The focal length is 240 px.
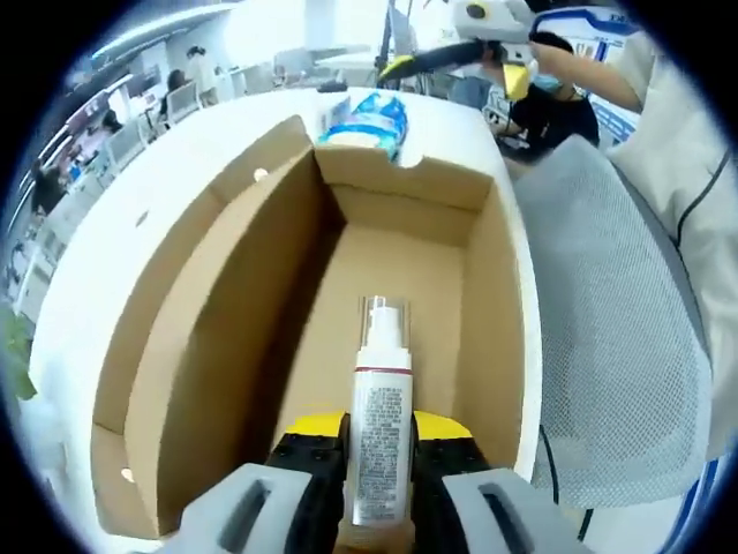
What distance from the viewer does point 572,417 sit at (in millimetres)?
152

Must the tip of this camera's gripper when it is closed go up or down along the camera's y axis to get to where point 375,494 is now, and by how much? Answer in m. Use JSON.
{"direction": "down", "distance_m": 0.030}

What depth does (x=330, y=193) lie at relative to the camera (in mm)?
206

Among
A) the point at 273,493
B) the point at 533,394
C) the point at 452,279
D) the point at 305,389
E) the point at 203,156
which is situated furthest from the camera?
the point at 203,156

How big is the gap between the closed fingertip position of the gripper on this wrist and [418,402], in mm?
55

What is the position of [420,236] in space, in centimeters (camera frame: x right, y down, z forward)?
(4.1, -6.5, 23.6)

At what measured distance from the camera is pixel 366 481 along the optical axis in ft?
0.264

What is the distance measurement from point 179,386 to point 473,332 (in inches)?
7.30

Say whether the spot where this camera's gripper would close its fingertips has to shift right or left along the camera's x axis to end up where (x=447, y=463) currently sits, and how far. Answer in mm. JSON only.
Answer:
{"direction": "right", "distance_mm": 24}

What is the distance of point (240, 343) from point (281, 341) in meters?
0.050

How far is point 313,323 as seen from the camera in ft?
0.619

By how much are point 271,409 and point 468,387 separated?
0.141m

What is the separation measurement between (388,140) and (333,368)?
0.288 m

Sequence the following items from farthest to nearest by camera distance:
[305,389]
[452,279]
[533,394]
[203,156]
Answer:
[203,156]
[452,279]
[305,389]
[533,394]

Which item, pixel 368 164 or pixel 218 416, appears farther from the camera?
pixel 368 164

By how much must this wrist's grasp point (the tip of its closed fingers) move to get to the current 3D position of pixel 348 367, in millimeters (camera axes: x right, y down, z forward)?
(-20, -1, 51)

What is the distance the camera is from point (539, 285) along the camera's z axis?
263 millimetres

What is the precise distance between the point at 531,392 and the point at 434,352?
0.327ft

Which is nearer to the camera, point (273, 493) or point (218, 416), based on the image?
point (273, 493)

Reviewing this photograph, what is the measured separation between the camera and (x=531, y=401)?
8.6cm

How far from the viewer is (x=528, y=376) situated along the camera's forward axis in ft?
0.298

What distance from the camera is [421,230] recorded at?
0.230 meters

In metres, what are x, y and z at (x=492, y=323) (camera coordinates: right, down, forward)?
(0.069, 0.014, 0.138)

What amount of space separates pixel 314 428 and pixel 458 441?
5.6 centimetres

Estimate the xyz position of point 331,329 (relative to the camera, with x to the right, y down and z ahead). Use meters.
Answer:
(-0.038, 0.023, 0.188)

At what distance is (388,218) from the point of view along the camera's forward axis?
0.225 m
